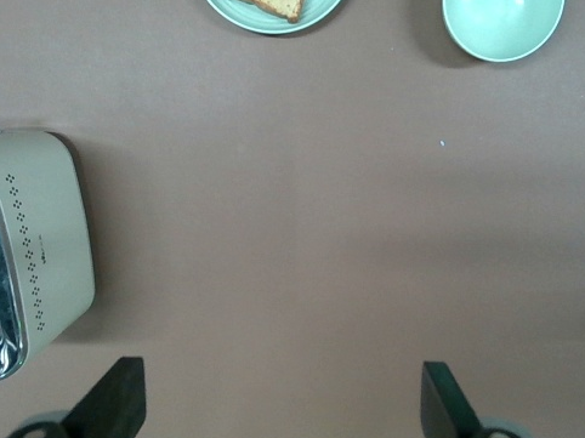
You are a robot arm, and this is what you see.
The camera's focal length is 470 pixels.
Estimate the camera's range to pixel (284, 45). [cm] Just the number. 57.2
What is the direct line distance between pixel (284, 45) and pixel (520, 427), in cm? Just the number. 62.8
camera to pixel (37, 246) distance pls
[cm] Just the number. 50.4
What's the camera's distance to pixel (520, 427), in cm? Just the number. 67.3
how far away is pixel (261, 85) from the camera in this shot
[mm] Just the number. 584
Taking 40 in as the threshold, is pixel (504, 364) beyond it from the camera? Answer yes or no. No.
